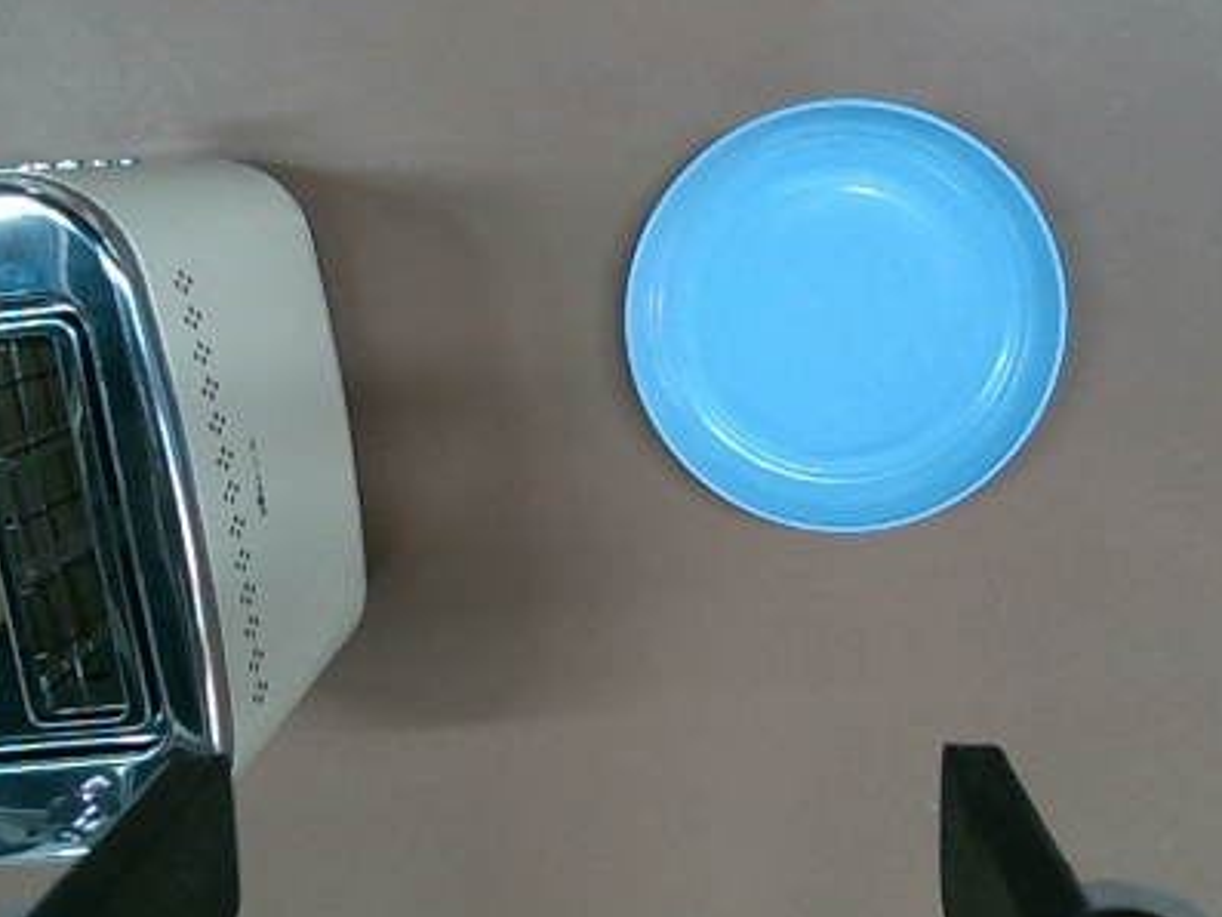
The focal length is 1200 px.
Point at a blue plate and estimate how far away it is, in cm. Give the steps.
Location: (851, 278)
Edge pixels: (626, 315), (1066, 315)
Size in the image = 1066 - 626 = 440 px
Real size: about 20.0 cm
Distance from the camera = focal length * real size / size in the image = 1200 * 20.0 / 440 = 54.5 cm
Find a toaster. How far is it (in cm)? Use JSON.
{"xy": [124, 324], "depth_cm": 39.6}
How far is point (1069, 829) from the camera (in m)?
0.60
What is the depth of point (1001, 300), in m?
0.55
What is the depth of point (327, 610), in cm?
52.5
